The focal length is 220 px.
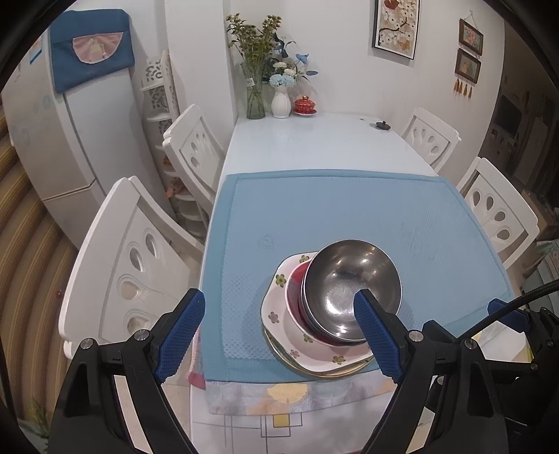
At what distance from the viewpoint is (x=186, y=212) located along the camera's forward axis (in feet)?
4.23

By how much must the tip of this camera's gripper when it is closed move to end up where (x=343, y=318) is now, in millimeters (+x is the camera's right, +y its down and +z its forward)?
(75, 61, 88)

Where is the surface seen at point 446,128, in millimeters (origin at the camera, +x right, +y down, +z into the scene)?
(723, -446, 614)

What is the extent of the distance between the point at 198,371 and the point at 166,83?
0.95 metres

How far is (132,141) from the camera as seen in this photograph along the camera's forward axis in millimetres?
833

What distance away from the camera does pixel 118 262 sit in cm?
27.2

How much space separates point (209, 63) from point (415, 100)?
1111mm

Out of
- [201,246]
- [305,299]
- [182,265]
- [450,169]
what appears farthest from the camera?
[450,169]

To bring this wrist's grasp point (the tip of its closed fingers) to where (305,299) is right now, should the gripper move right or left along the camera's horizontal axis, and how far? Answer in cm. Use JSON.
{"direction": "right", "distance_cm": 2.9}

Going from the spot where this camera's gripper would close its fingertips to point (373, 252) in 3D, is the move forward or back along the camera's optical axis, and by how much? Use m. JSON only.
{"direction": "forward", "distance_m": 0.103}

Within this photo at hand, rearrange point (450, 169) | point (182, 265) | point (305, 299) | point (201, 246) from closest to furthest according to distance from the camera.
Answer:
point (305, 299), point (182, 265), point (201, 246), point (450, 169)

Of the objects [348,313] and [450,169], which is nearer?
[348,313]

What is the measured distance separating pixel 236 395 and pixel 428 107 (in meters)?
1.54

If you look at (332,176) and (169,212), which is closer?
(332,176)

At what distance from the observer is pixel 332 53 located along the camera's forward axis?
72.6 centimetres

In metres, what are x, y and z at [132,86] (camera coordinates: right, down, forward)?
(-0.741, -0.754, 0.711)

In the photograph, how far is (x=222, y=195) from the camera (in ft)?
1.66

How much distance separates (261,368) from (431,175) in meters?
0.78

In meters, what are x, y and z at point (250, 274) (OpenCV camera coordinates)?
(-0.046, 0.072, 0.362)

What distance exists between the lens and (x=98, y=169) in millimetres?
619

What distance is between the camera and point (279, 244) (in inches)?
16.00

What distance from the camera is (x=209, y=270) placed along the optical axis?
1.202ft

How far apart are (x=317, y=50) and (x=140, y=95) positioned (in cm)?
90.5

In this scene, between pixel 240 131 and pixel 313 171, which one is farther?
pixel 240 131

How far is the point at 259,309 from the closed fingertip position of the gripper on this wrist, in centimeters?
21.0

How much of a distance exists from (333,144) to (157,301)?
0.72m

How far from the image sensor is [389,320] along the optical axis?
0.08 m
